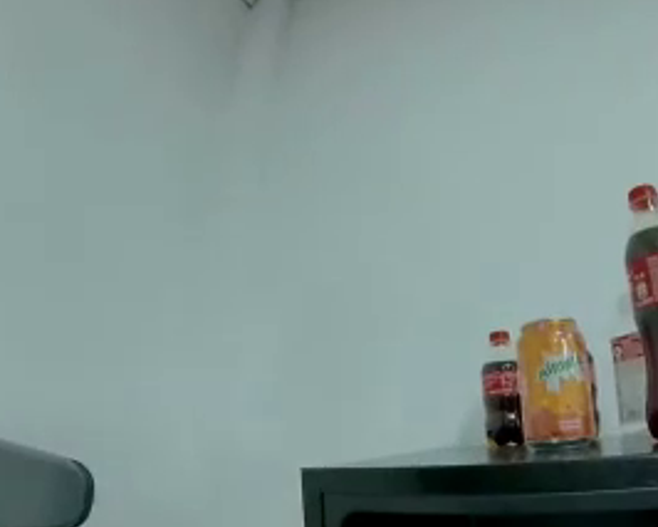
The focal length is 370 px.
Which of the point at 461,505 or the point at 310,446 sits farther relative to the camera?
the point at 310,446

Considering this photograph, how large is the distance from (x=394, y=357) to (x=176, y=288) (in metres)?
0.565

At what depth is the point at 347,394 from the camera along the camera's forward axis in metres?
0.705

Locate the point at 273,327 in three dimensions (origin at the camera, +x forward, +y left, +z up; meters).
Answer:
(0.868, 0.129, -0.142)

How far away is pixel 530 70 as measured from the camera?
793 mm

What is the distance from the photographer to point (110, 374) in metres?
0.725

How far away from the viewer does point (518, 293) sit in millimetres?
602

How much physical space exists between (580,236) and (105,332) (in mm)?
930

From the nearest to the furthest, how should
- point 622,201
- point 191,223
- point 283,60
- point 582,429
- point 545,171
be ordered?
point 582,429 < point 622,201 < point 545,171 < point 191,223 < point 283,60

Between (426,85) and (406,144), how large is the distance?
0.190m

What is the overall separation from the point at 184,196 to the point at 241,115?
350mm

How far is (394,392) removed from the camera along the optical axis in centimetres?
65.4

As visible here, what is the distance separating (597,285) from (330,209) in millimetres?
598

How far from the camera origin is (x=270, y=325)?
2.871 ft

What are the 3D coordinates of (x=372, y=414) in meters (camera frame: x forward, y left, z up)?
(0.660, -0.072, -0.279)

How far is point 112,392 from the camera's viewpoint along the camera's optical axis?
716mm

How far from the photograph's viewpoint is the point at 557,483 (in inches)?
6.36

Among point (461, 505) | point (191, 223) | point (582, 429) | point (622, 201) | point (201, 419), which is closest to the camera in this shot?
point (461, 505)

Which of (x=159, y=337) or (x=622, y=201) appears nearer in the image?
(x=622, y=201)

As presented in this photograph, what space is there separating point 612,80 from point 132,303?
1.135m

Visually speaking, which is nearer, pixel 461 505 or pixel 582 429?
pixel 461 505

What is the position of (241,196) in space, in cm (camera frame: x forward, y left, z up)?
(107.9, 23.7, 18.2)

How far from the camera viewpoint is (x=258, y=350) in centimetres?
86.9
